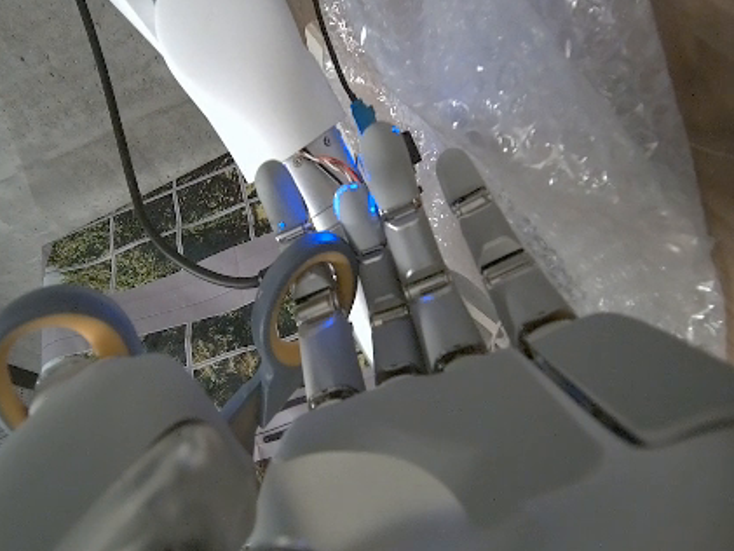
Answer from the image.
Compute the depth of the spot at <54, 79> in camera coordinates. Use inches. About 32.1 in
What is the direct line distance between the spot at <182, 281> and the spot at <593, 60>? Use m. About 0.963 m
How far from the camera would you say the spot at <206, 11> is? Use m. About 0.188 m
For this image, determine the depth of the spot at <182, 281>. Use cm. About 94.4 cm
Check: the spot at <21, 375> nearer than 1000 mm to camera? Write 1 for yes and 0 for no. 0
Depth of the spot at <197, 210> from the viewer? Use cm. About 103.8 cm
